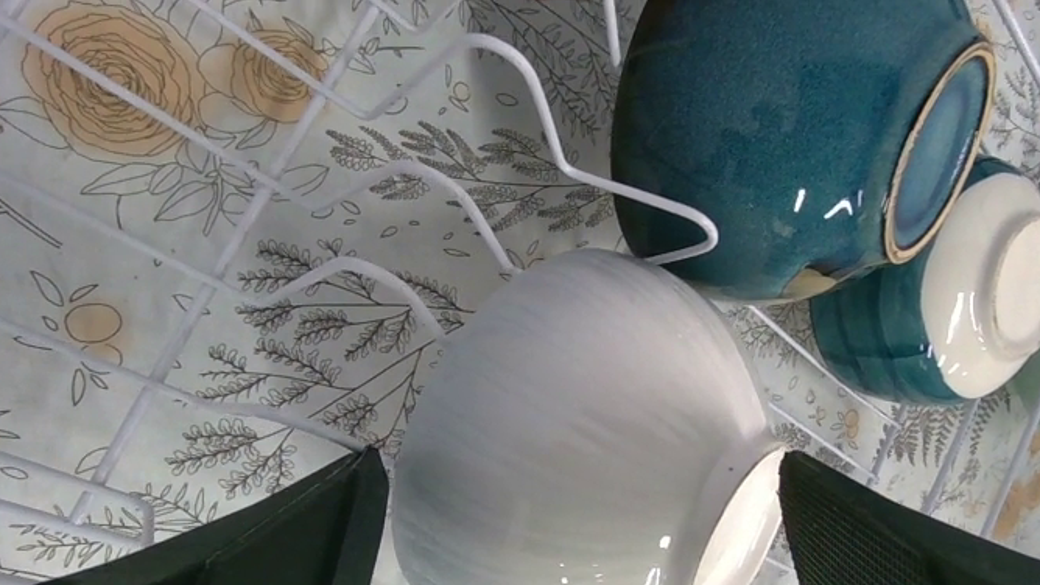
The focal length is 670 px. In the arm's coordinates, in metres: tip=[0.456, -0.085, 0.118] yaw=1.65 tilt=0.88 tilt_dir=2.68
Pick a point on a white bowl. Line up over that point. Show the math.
White bowl: pixel (581, 445)
Where the gripper would land: (580, 458)
Offset right in the picture: about -0.003 m
Offset up in the picture: about 0.004 m
Picture right, in the arm's axes = (cos(yaw), sin(yaw)) = (cos(1.65), sin(1.65)) = (-0.079, 0.997)
Picture up, in the arm's axes = (-sin(yaw), cos(yaw)) = (-0.997, -0.079)
Move = offset right * picture right + offset up * picture up = -0.003 * (-0.079, 0.997) + 0.004 * (-0.997, -0.079) = (-0.004, -0.003) m
Target = tip + move = (0.456, -0.085) + (-0.004, -0.003) = (0.452, -0.088) m
Distance to move = sqrt((-0.004)^2 + (-0.003)^2) = 0.005 m
Lined up before moving (within 0.02 m)? 0.005 < 0.02, so yes
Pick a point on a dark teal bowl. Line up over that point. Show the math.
Dark teal bowl: pixel (785, 120)
Where the gripper would land: (580, 458)
Offset right in the picture: about 0.054 m
Offset up in the picture: about 0.078 m
Picture right, in the arm's axes = (cos(yaw), sin(yaw)) = (cos(1.65), sin(1.65)) = (-0.079, 0.997)
Picture up, in the arm's axes = (-sin(yaw), cos(yaw)) = (-0.997, -0.079)
Move = offset right * picture right + offset up * picture up = 0.054 * (-0.079, 0.997) + 0.078 * (-0.997, -0.079) = (-0.082, 0.048) m
Target = tip + move = (0.456, -0.085) + (-0.082, 0.048) = (0.374, -0.037) m
Distance to move = sqrt((-0.082)^2 + 0.048^2) = 0.095 m
Lined up before moving (within 0.02 m)? 0.095 >= 0.02, so no
